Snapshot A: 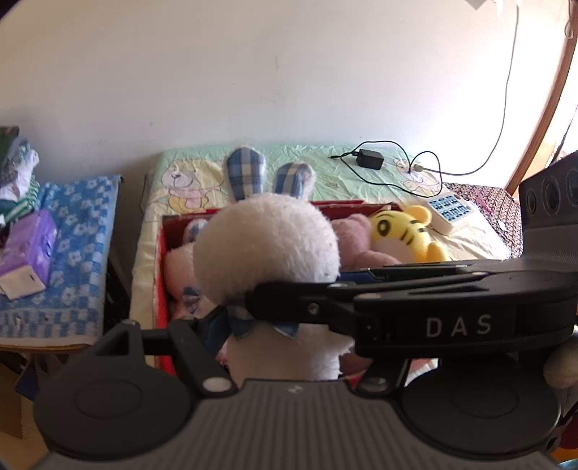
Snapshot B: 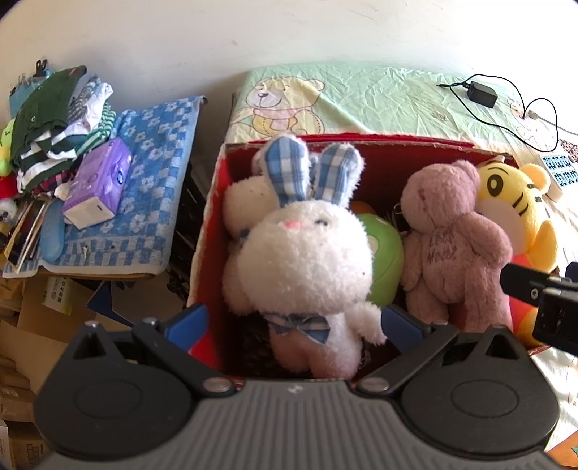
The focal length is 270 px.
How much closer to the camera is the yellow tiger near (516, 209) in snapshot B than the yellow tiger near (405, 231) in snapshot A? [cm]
11.1

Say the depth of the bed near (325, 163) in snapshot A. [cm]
66.5

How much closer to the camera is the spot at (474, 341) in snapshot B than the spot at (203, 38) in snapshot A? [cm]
36.4

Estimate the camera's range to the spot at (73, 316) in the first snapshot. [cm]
27.7

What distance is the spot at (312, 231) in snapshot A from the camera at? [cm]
12.5

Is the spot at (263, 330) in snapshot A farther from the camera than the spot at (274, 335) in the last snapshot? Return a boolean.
False

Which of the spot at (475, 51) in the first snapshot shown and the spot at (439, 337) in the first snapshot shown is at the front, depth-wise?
spot at (439, 337) in the first snapshot shown

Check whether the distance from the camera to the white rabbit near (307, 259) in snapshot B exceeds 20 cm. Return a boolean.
False

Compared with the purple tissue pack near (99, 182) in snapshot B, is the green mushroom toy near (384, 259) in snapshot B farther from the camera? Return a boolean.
False

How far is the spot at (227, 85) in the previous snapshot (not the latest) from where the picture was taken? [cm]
54.3

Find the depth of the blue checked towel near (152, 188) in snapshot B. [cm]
40.0

